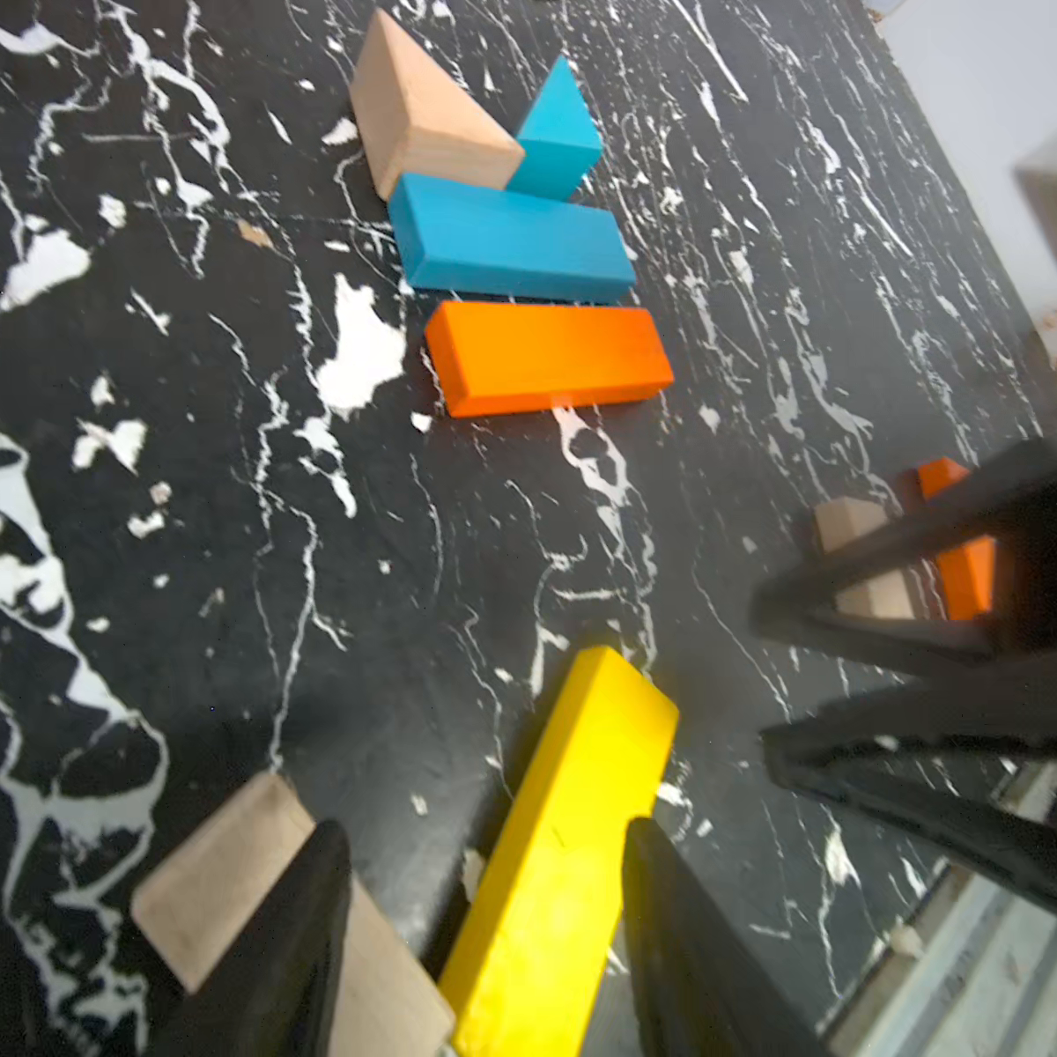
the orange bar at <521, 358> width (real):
3.2 cm
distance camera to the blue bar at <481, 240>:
18.7 cm
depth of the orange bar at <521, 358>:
18.0 cm
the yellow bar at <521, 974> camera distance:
11.6 cm
